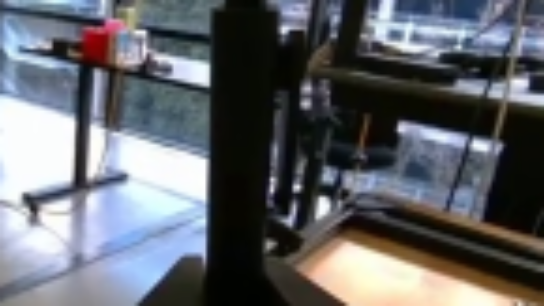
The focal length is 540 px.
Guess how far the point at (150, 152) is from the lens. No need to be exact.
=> 3.8m.
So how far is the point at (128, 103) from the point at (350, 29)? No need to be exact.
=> 3.2m.
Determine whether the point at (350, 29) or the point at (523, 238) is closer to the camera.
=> The point at (523, 238).
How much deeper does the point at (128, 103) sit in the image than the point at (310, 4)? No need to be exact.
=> 0.6m.
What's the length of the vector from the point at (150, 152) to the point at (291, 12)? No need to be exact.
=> 1.4m.
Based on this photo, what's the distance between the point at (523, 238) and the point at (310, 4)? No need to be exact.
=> 2.9m.
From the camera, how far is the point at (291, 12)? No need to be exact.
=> 3.5m.
